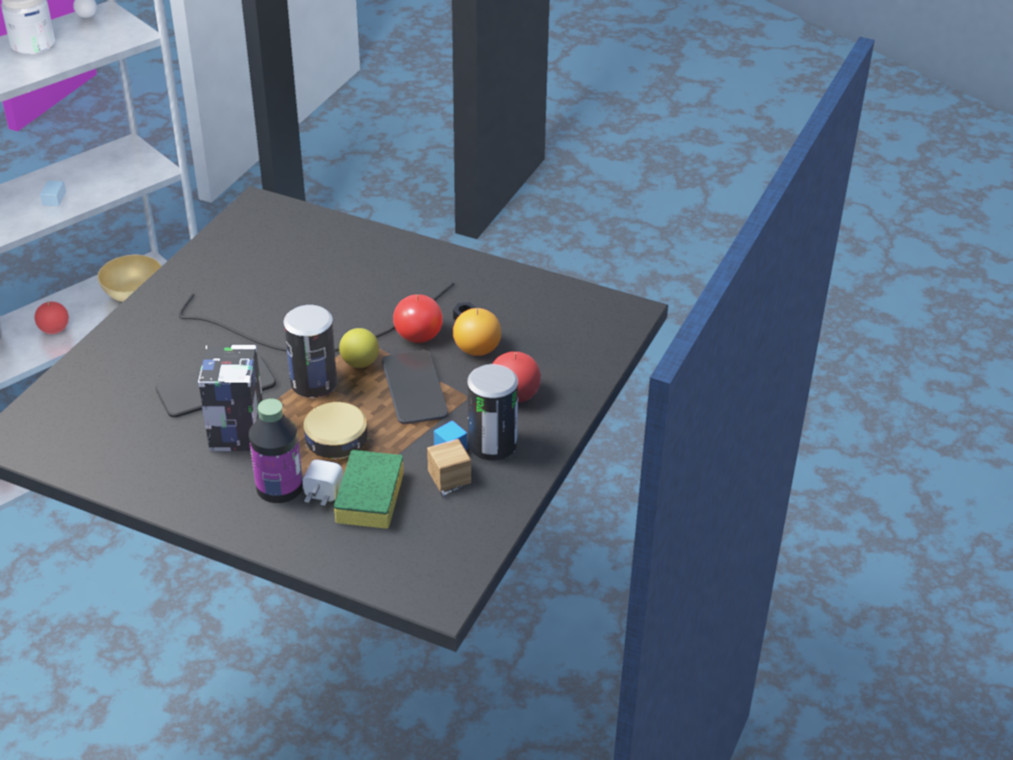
Find the distance between the plug @ (322, 481) and the camera. Answer in meters. Seen from the camera, the plug @ (322, 481) lies at a depth of 2.0 metres.
How far does the surface at (332, 426) sit from the plug @ (322, 481), in meters? The Euclidean distance from the plug @ (322, 481) to the surface at (332, 426) measures 0.1 metres.
closer to camera: the surface at (543, 521) or the can @ (492, 412)? Depth-wise, of the surface at (543, 521) and the can @ (492, 412), the nearer is the can @ (492, 412).
What depth does the camera see the box @ (230, 395) at, in meters? The camera sees the box @ (230, 395) at a depth of 2.0 metres.
distance camera the surface at (499, 568)
Answer in meters. Seen from the camera, the surface at (499, 568) lies at a depth of 1.9 metres.
Camera-to-surface at (314, 382) range, in meters? Looking through the camera, the surface at (314, 382) is about 2.1 metres away.
Compare the depth of the surface at (210, 393) and the surface at (130, 608); which is closer to the camera? Between the surface at (210, 393) and the surface at (130, 608), the lens is nearest to the surface at (210, 393).
